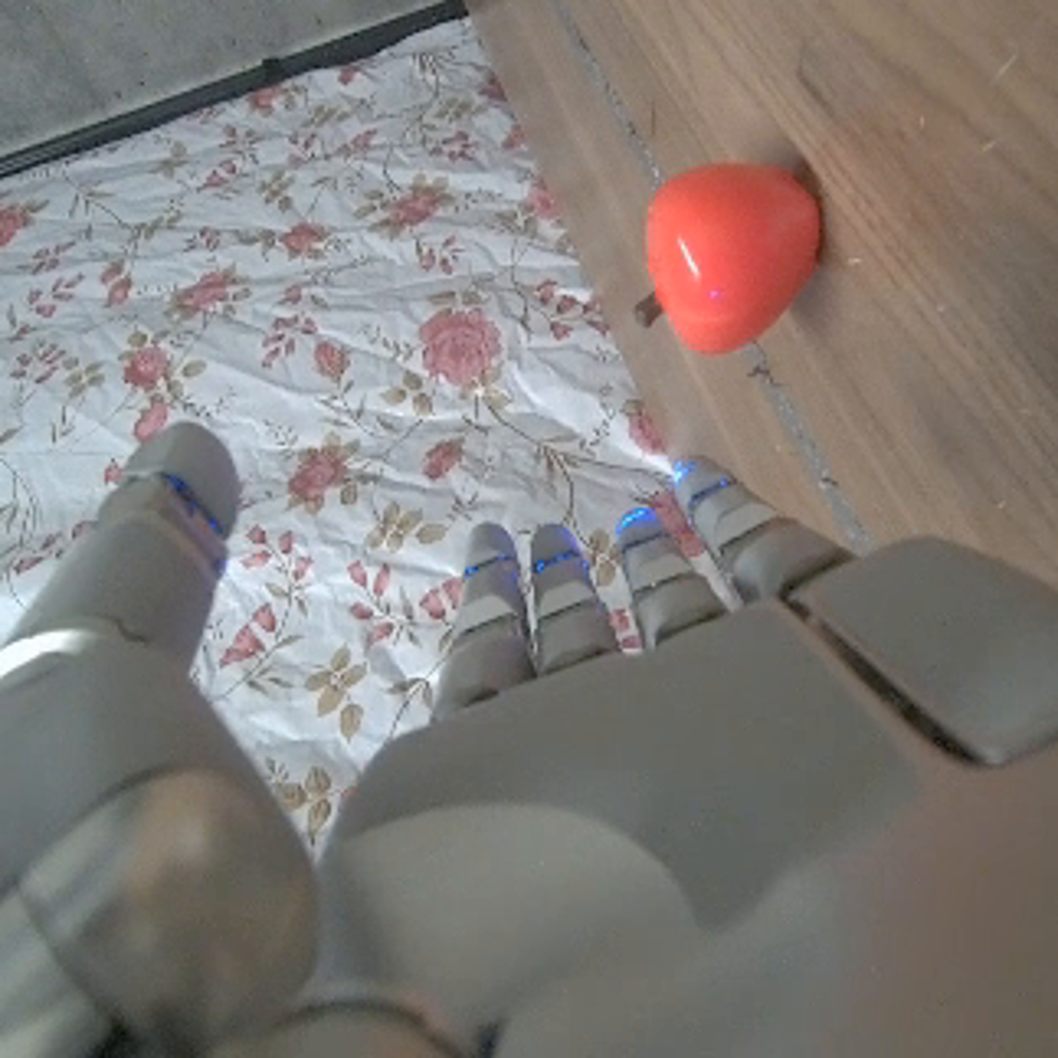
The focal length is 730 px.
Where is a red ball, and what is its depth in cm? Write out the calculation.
Position in the image: (732, 247)
Edge pixels: (646, 260), (817, 260)
Size in the image = 817 - 646 = 171 px
Actual size ≈ 5.8 cm
Depth = focal length * actual size / size in the image = 730 * 5.8 / 171 = 24.8 cm
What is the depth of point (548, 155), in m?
0.704
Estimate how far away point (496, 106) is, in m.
0.869
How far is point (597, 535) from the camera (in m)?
0.605
